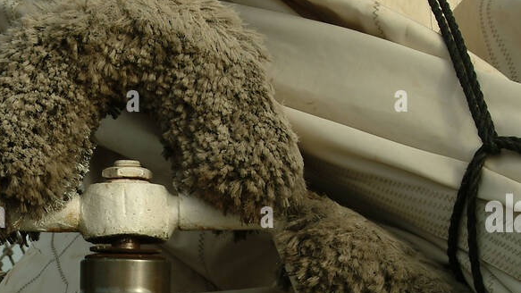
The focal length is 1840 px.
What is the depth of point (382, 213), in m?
1.522
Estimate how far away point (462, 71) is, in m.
1.457
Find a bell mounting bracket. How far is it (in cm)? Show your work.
Pixel: (128, 210)
Opposite edges: (8, 222), (256, 225)
Size in the image = sqrt((256 - 8)**2 + (225 - 222)**2) = 248 px
True size ~ 19.7 cm
Depth = focal length * true size / size in the image = 1840 * 19.7 / 248 = 146.2 cm
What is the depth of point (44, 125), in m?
1.411
